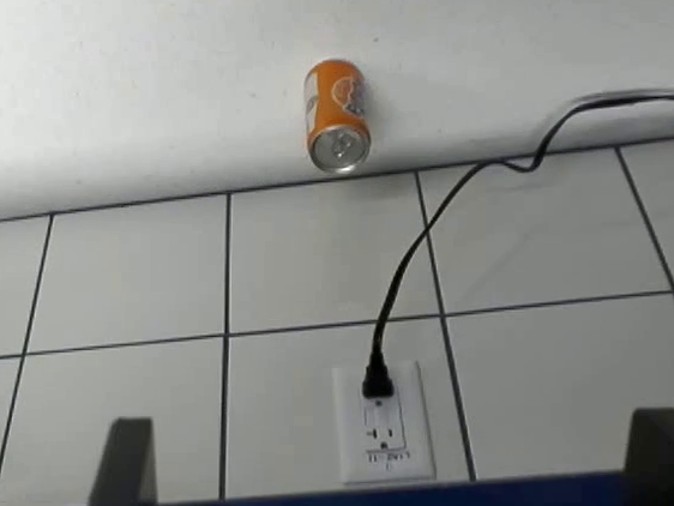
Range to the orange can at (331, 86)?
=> Around 80.0 cm
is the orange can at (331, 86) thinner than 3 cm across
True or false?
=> False
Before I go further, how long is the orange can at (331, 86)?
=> Around 10.6 cm
